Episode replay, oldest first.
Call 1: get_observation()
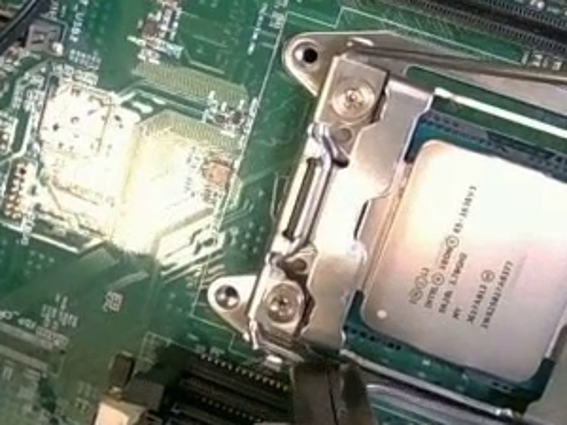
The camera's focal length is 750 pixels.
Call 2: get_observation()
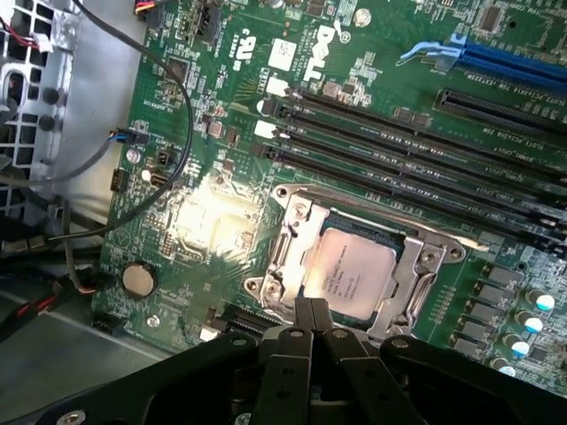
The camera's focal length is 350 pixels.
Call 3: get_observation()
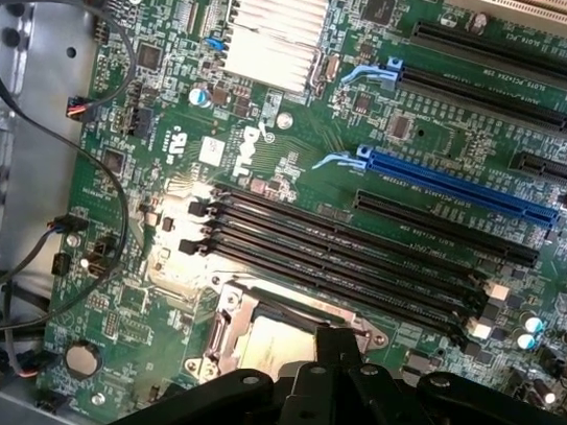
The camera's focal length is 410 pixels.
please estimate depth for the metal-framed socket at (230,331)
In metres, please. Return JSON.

{"result_m": 0.222}

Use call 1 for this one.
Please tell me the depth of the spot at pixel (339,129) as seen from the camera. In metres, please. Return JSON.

{"result_m": 0.153}

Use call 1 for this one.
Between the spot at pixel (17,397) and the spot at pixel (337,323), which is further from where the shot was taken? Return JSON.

{"result": "spot at pixel (17,397)"}

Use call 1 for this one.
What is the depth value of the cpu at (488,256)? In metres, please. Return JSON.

{"result_m": 0.150}

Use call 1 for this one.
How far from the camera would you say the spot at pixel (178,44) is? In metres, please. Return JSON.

{"result_m": 0.159}

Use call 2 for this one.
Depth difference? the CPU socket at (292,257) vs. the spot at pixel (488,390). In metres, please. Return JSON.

{"result_m": 0.104}

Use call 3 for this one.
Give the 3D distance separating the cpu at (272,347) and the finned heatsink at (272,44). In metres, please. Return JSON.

{"result_m": 0.152}

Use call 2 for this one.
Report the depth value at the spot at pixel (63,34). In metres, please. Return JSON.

{"result_m": 0.204}

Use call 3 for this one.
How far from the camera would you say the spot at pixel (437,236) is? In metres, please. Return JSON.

{"result_m": 0.197}

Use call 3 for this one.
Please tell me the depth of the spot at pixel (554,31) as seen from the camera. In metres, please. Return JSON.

{"result_m": 0.176}

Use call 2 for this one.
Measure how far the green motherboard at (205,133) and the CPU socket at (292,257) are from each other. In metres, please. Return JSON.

{"result_m": 0.082}

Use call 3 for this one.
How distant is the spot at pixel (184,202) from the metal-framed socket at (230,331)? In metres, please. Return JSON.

{"result_m": 0.074}

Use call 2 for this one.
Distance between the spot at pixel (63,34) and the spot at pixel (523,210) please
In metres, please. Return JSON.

{"result_m": 0.269}

